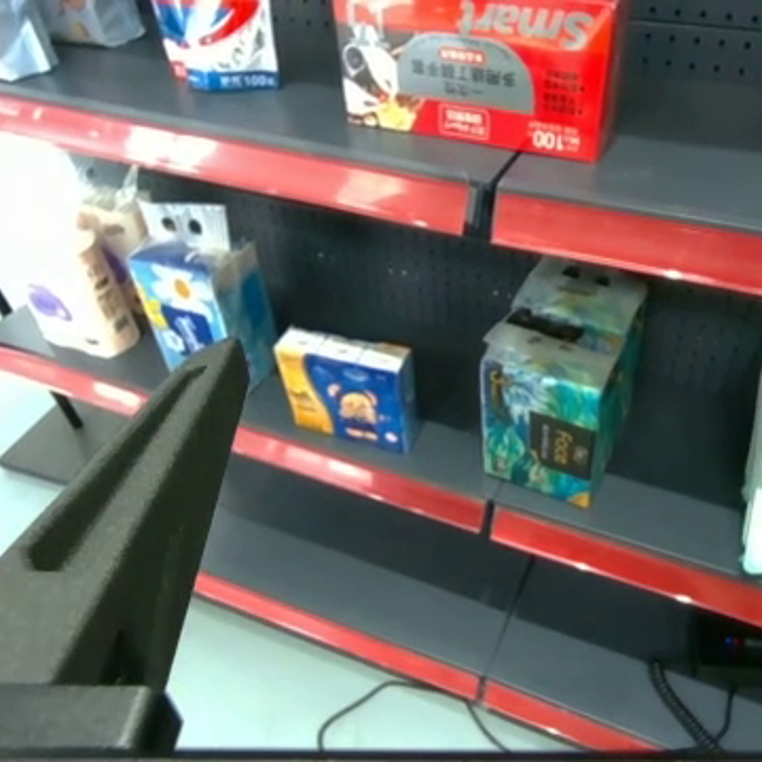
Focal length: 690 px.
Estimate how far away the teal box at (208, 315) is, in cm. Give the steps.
True size ≈ 15.3 cm
Edges: (147, 315), (271, 315)
Apparent size = 271 - 147 = 124 px
Depth = focal length * true size / apparent size = 690 * 15.3 / 124 = 85.1 cm
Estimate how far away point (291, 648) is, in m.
1.160
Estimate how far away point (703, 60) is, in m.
0.686
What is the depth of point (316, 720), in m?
1.083
